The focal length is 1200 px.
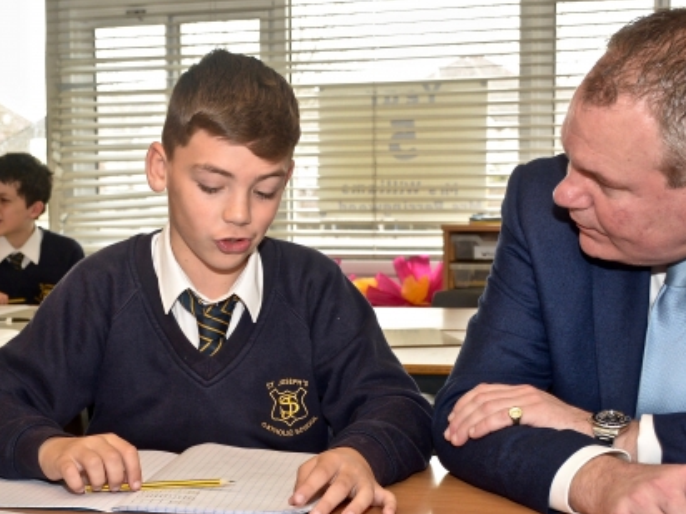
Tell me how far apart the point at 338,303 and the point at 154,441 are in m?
0.37

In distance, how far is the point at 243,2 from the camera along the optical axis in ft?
17.9

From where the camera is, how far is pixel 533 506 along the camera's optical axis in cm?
143

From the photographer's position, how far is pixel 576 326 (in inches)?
69.3

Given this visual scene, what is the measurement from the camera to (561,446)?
1442 mm

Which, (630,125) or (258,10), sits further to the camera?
(258,10)

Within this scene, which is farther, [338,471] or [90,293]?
[90,293]

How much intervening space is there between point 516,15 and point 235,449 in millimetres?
3833

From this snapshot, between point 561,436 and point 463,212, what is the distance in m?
3.86

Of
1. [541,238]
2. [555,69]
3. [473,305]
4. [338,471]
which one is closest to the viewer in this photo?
[338,471]

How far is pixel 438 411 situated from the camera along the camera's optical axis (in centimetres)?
170

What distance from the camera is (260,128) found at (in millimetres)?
1805

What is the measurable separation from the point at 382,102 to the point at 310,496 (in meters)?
4.09

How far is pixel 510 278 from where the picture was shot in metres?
1.83

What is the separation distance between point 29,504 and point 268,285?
2.08 feet

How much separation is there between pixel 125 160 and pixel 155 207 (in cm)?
26

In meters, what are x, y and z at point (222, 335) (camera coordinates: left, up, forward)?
(0.19, -0.12, 1.87)

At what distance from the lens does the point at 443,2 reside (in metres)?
5.28

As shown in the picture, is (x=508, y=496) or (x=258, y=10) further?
(x=258, y=10)

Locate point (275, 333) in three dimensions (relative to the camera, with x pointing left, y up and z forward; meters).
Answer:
(0.11, -0.12, 1.89)

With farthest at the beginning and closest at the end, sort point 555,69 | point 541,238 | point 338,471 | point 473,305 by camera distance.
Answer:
1. point 555,69
2. point 473,305
3. point 541,238
4. point 338,471

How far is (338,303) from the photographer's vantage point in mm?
1939

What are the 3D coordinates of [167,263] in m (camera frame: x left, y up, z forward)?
(0.28, -0.01, 1.88)
